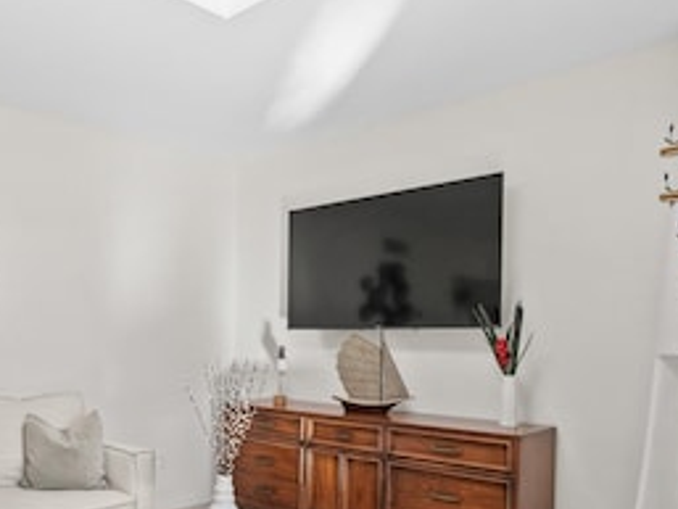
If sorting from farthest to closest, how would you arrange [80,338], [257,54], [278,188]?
[278,188], [80,338], [257,54]

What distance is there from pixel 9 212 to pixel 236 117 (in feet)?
4.79

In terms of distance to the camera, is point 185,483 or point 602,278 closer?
point 602,278

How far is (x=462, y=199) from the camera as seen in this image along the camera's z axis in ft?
12.6

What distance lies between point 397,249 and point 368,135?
0.83m

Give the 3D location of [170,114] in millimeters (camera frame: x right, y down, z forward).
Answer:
(-1040, -826, 3997)

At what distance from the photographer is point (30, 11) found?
8.81ft

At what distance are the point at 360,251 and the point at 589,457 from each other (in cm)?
164

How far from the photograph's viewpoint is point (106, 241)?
4.11 metres

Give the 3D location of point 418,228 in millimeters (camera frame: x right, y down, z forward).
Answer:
(388, -124, 3994)

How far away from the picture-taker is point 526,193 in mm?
3855

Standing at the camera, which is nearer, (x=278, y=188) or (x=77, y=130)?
(x=77, y=130)

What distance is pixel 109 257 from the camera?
4.11m

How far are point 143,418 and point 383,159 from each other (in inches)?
88.9

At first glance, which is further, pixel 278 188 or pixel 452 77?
pixel 278 188

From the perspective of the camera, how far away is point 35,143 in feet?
12.3

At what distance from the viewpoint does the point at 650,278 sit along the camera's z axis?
3.48m

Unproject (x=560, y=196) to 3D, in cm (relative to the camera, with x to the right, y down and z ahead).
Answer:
(104, -26, 376)

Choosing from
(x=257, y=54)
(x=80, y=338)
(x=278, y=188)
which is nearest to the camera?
(x=257, y=54)

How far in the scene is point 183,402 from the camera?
4.52 m

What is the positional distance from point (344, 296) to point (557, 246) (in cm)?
120

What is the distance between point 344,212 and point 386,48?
1206 millimetres

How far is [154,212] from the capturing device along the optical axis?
444 cm
